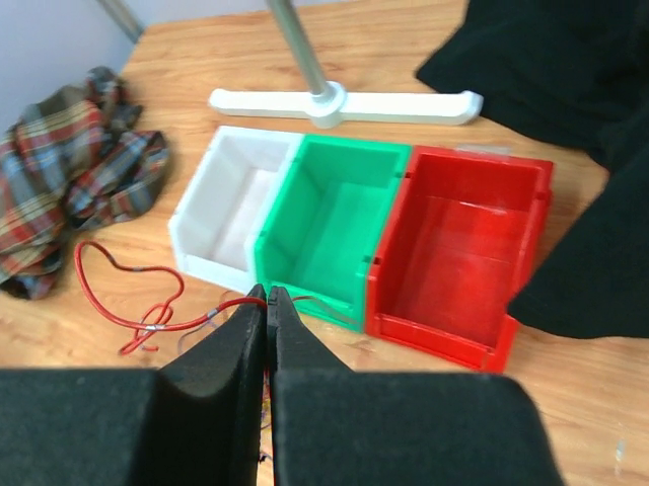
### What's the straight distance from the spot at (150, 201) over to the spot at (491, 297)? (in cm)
46.1 centimetres

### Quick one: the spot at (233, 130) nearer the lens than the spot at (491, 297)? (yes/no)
No

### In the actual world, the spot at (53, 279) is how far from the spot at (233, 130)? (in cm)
34.5 centimetres

